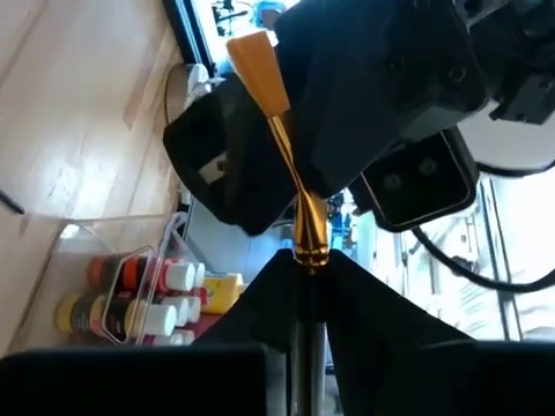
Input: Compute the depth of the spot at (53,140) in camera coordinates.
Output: 324 millimetres.
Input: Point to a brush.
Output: (282,127)
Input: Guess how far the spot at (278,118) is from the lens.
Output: 88 millimetres.
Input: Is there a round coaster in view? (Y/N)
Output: N.
